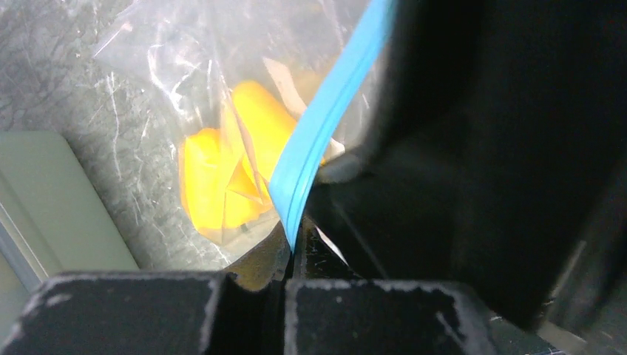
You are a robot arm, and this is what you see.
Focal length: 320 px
distance from the surface at (250, 239) to the teal-blue zipper at (333, 103) is roughly 27.9 centimetres
From the viewpoint of this photo, the teal-blue zipper at (333, 103) is 10.1 centimetres away.
Comparing how far the surface at (331, 188) and the surface at (248, 88) are from the camera, the farther is the surface at (248, 88).
